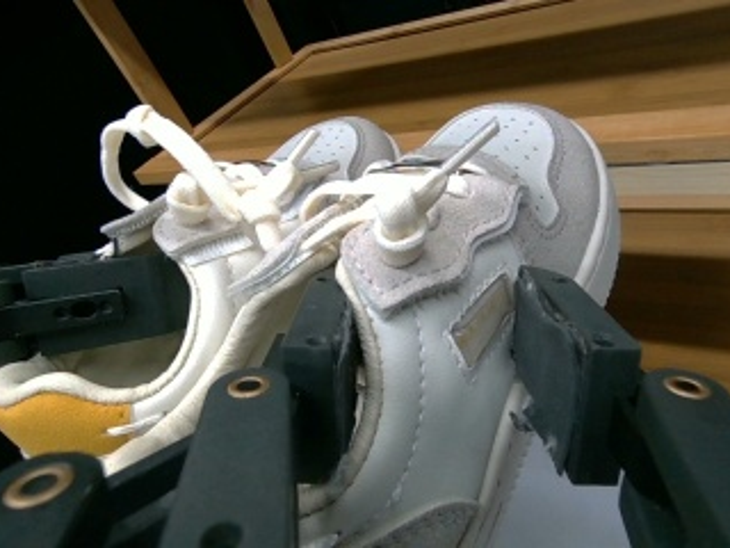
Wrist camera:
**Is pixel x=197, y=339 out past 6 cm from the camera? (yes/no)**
Yes

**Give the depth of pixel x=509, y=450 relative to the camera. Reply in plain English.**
It's 9.3 cm away.

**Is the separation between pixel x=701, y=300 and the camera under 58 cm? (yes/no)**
Yes

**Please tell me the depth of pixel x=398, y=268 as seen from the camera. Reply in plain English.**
About 8.6 cm.

